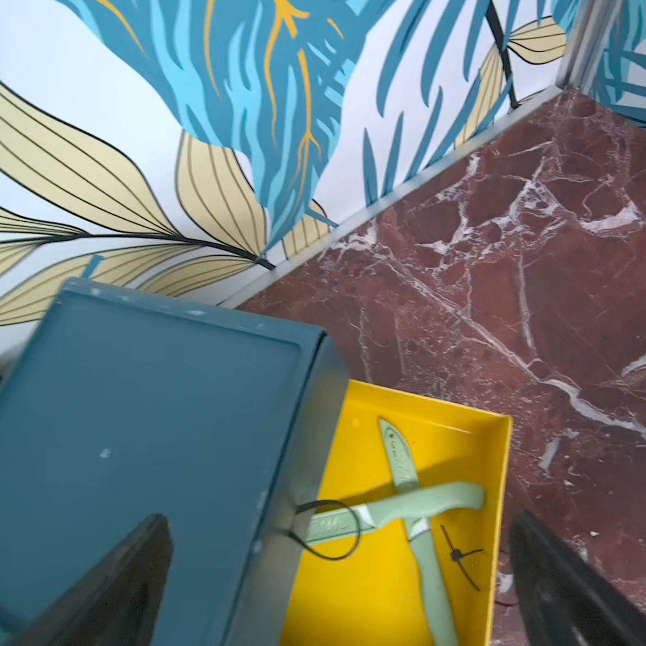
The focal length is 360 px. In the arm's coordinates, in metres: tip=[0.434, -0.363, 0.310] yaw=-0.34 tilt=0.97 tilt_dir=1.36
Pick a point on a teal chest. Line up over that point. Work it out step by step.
Teal chest: at (134, 425)
Spot straight below the gripper: (388, 525)
Offset right in the picture ~ -0.131 m
Offset up in the picture ~ 0.048 m
Picture right, in the arm's axes = (cos(yaw), sin(yaw)) = (cos(-0.34), sin(-0.34)) = (0.943, -0.333)
Picture up, in the arm's axes = (-sin(yaw), cos(yaw)) = (0.333, 0.943)
Move = offset right * picture right + offset up * picture up = -0.131 * (0.943, -0.333) + 0.048 * (0.333, 0.943) = (-0.108, 0.089) m
Goal = tip + move = (0.434, -0.363) + (-0.108, 0.089) = (0.326, -0.274) m
Distance to move = sqrt((-0.108)**2 + 0.089**2) = 0.140 m
Lined up before the move (within 0.02 m)? 0.140 >= 0.02, so no
